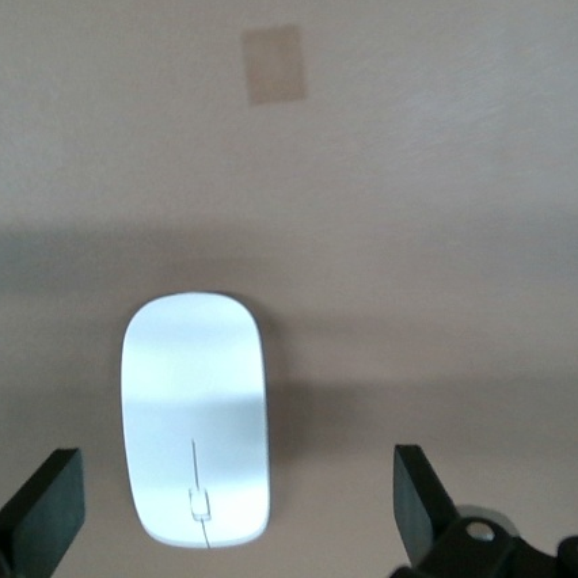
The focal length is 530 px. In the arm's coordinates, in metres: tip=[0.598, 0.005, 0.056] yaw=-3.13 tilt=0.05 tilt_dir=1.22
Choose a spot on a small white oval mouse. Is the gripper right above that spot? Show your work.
Small white oval mouse: at (193, 360)
Where the gripper would land: (251, 395)
Gap right in the image ~ -0.023 m
Gap up in the image ~ 0.015 m
Image right, in the arm's axes = (cos(yaw), sin(yaw)) = (cos(-3.13), sin(-3.13)) = (-1.000, -0.012)
Image up, in the arm's axes = (-sin(yaw), cos(yaw)) = (0.012, -1.000)
Move = gap right * image right + gap up * image up = -0.023 * (-1.000, -0.012) + 0.015 * (0.012, -1.000) = (0.023, -0.015) m
Target = tip + move = (0.598, 0.005) + (0.023, -0.015) = (0.621, -0.010) m
Distance to move = sqrt(0.023**2 + (-0.015)**2) = 0.027 m
Lined up (within 0.02 m)? 0.027 >= 0.02, so no
